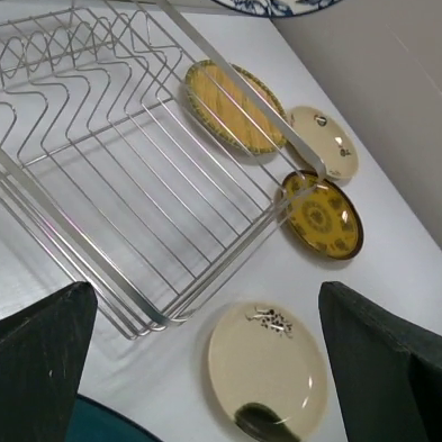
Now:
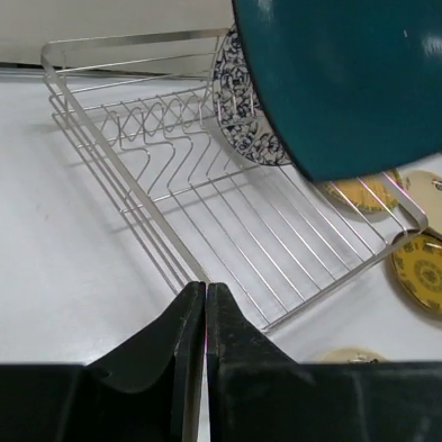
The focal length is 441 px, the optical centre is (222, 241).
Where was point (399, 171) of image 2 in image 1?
[284, 106]
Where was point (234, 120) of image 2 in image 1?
[111, 56]
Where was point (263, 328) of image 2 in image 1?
[173, 301]
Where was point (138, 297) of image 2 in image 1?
[23, 283]
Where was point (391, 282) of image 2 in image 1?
[283, 227]
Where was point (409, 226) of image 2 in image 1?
[300, 167]
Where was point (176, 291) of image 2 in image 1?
[67, 270]
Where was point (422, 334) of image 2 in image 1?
[316, 276]
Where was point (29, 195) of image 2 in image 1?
out of view
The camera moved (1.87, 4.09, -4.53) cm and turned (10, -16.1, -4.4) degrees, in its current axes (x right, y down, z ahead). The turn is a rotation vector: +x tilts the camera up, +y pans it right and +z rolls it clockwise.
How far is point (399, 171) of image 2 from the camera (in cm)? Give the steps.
In image 1: (284, 106)
Lens distortion: small
Corrected for the turn = (284, 106) rotated by (-10, 16.1, 4.4) degrees = (422, 190)
Shift in x = 422 - 399 = 23 px
Pixels from centre = 422 - 222 = 200 px
Depth = (focal length * move right - pixels from centre * move ahead) / shift = (441 * 1.87 - 200 * (-4.53)) / 23 = (824.67 - (-906)) / 23 = 1730.67 / 23 = 75.2 cm
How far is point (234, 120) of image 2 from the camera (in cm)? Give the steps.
In image 1: (111, 56)
Lens distortion: small
Corrected for the turn = (111, 56) rotated by (-10, 16.1, 4.4) degrees = (250, 142)
Shift in y = 142 - 120 = 22 px
Pixels from centre = 142 - 241 = -99 px
Depth = (focal length * move down - pixels from centre * move ahead) / shift = (441 * 4.09 - (-99) * (-4.53)) / 22 = (1803.69 - 448.47) / 22 = 1355.22 / 22 = 61.6 cm
